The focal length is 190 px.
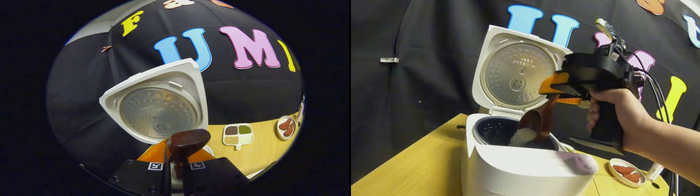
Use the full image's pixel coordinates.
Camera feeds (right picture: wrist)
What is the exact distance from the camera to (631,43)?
76.6cm

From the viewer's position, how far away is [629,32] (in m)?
0.753

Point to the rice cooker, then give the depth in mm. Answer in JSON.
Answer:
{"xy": [521, 178], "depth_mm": 221}

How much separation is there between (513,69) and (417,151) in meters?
0.374

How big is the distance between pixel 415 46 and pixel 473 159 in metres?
0.804

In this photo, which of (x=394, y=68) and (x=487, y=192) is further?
(x=394, y=68)

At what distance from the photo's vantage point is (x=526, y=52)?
45.0 centimetres

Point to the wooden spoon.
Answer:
(534, 124)

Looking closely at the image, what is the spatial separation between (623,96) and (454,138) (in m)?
0.541

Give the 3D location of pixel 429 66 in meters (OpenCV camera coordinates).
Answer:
(-0.448, -0.194, 0.793)

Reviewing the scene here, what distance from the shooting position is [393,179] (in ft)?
0.962

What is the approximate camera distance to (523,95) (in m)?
0.503

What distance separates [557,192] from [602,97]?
18.0cm

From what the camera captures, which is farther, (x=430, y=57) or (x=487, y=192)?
(x=430, y=57)

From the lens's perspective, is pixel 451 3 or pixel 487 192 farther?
pixel 451 3

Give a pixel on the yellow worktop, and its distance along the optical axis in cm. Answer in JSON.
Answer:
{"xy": [401, 189], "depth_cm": 27.3}

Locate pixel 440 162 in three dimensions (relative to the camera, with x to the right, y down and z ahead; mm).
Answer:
(-225, 192, 423)

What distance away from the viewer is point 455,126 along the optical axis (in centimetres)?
68.2

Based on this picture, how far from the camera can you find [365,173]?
593mm

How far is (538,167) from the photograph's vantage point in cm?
23.8
